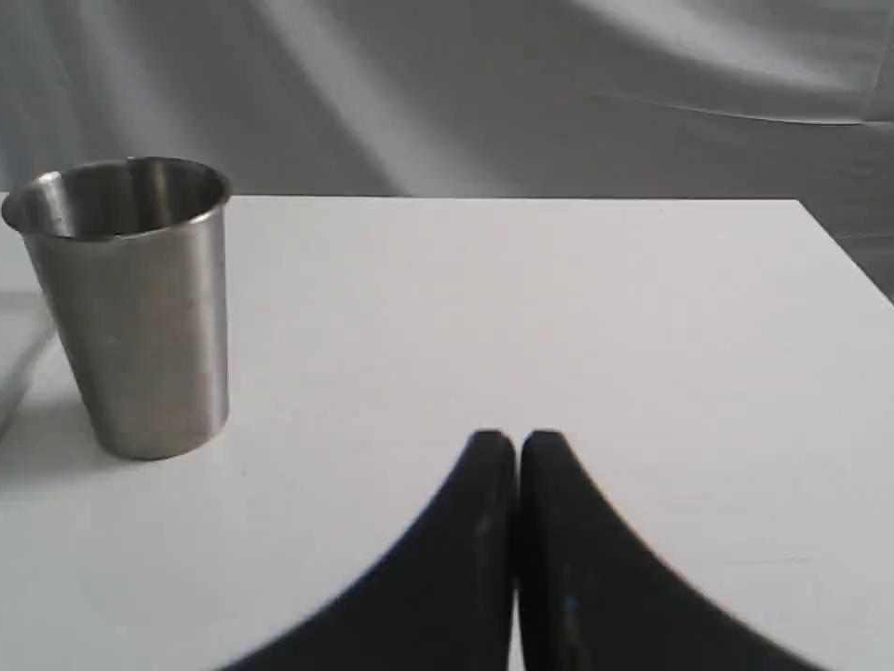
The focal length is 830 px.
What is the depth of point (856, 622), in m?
0.337
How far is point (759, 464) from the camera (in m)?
0.417
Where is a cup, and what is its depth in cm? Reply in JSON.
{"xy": [132, 308], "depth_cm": 33.9}
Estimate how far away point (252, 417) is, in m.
0.414
